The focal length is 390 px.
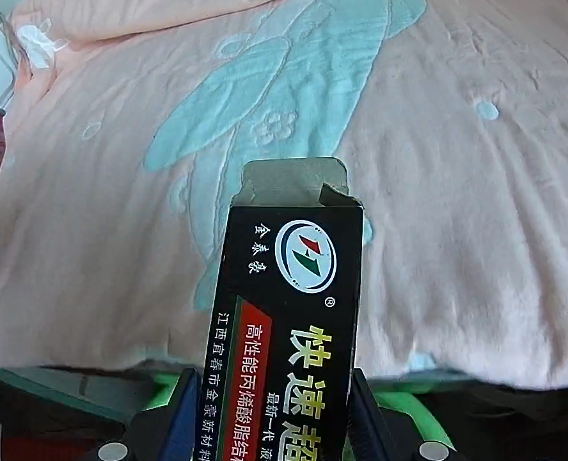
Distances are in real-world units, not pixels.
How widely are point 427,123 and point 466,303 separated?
150 mm

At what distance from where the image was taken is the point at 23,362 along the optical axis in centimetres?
23.5

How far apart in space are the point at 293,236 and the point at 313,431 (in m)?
0.057

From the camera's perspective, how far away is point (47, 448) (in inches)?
19.72

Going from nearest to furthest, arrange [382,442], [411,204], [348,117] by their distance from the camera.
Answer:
[382,442], [411,204], [348,117]

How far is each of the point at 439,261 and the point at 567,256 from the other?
0.082m

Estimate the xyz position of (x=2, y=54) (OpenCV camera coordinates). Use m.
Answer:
(-0.444, -0.305, 0.472)

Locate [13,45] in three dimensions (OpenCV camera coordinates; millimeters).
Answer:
(-439, -328, 490)

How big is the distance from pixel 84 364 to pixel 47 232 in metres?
0.155

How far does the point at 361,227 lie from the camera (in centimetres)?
12.0

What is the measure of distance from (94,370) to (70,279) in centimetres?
8.2

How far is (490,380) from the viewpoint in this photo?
0.530ft

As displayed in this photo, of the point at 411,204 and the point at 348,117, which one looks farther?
the point at 348,117

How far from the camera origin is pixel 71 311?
247 millimetres

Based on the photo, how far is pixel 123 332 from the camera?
0.723ft

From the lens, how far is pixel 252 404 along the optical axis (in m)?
0.102

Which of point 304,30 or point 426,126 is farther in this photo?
point 304,30

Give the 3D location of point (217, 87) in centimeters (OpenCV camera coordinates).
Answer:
(-6.3, -14.2, 36.8)

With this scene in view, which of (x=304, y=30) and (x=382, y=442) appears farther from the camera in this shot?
(x=304, y=30)

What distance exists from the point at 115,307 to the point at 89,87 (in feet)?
1.200

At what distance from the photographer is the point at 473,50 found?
0.318 m

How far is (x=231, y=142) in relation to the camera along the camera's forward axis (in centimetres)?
31.5

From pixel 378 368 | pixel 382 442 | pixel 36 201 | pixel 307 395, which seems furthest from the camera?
pixel 36 201
